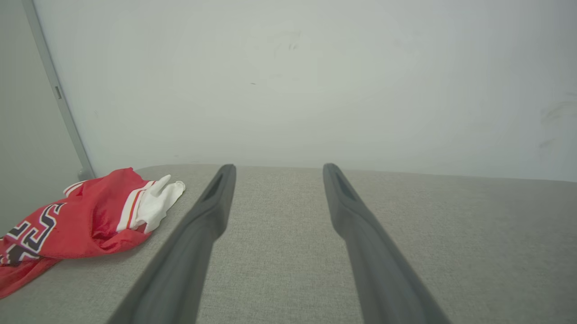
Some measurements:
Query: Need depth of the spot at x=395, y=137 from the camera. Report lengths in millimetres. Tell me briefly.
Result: The depth of the spot at x=395, y=137 is 631 millimetres.
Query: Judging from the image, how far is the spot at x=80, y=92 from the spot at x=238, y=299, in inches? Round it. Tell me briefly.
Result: Measured in 3D, the distance from the spot at x=80, y=92 to the spot at x=238, y=299 is 32 inches.
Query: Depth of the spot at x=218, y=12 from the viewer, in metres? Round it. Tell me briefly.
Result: From the viewpoint of this photo, the spot at x=218, y=12 is 0.54 metres away.
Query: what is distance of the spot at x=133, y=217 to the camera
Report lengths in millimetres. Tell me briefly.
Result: The spot at x=133, y=217 sits 296 millimetres from the camera.
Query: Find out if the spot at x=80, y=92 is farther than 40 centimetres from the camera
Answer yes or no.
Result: yes
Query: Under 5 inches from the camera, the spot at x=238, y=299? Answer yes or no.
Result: no
